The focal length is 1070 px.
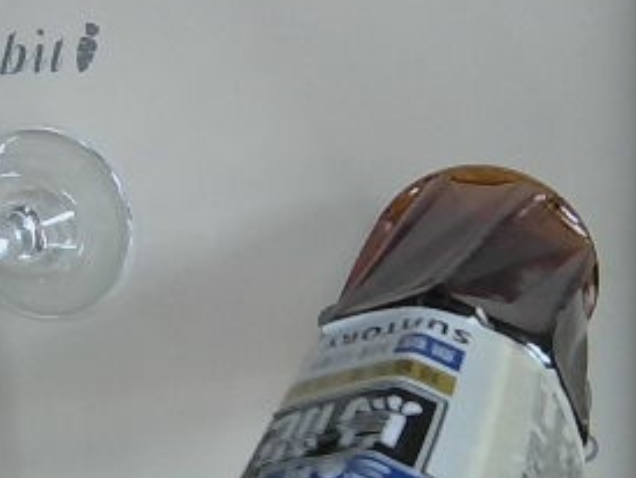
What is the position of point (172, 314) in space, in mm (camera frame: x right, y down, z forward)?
(-51, 27, 375)

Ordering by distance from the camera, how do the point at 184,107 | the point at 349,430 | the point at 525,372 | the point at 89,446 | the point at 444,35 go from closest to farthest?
1. the point at 349,430
2. the point at 525,372
3. the point at 444,35
4. the point at 184,107
5. the point at 89,446

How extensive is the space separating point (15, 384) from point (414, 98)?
0.599ft

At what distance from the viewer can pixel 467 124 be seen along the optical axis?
1.112 ft

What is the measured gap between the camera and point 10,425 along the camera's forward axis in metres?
0.400

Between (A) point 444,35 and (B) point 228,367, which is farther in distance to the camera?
(B) point 228,367

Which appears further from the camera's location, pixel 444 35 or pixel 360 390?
pixel 444 35

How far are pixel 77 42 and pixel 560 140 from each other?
6.38 inches

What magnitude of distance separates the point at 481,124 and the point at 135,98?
0.115 m

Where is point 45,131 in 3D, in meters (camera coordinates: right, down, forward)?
(-0.096, -0.038, 0.371)

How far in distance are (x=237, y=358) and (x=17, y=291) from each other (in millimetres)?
86

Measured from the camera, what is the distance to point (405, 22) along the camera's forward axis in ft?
1.103

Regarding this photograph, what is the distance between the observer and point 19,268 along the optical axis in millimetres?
382

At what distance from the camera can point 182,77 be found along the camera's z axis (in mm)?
356

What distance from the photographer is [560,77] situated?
33.0 cm

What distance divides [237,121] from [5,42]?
3.51 inches

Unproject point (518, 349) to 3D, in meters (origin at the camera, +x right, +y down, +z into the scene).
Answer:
(0.042, 0.023, 0.232)

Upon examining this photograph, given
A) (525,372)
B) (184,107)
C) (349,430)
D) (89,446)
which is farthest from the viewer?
(89,446)

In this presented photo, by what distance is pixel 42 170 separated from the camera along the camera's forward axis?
0.374 m

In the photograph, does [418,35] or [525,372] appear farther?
[418,35]

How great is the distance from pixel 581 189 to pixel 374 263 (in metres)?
0.089

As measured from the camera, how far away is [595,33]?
32.5 centimetres

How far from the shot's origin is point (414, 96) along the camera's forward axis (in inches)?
13.41
